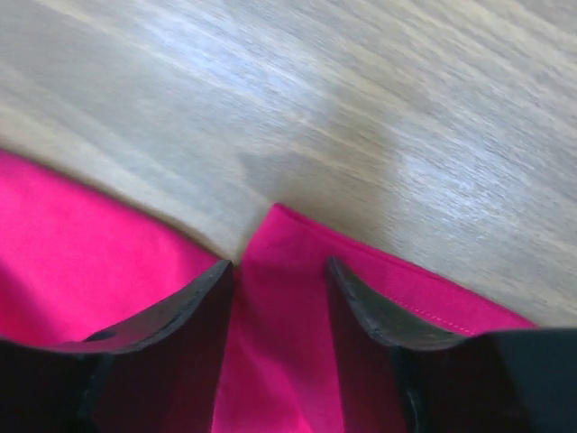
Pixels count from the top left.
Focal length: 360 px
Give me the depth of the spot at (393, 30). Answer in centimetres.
Approx. 12.3 cm
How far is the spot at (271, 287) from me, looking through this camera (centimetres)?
Approx. 14.9 cm
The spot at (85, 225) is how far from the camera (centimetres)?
Approx. 16.2 cm
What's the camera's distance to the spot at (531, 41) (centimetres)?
Approx. 11.8 cm
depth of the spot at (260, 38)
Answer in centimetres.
Approx. 13.1 cm
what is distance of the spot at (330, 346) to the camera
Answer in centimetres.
Approx. 15.0 cm
